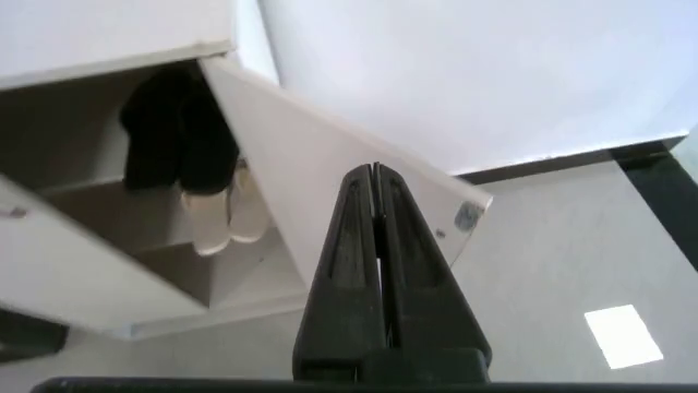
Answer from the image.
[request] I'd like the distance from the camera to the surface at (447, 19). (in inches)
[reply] 26.7 inches
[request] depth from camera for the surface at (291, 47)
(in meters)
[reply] 0.664 meters
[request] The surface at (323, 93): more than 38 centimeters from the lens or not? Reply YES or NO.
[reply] YES
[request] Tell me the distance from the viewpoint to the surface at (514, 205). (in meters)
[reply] 1.170 meters
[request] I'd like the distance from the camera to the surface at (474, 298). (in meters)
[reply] 1.046 meters
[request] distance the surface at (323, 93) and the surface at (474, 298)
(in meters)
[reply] 0.732 meters
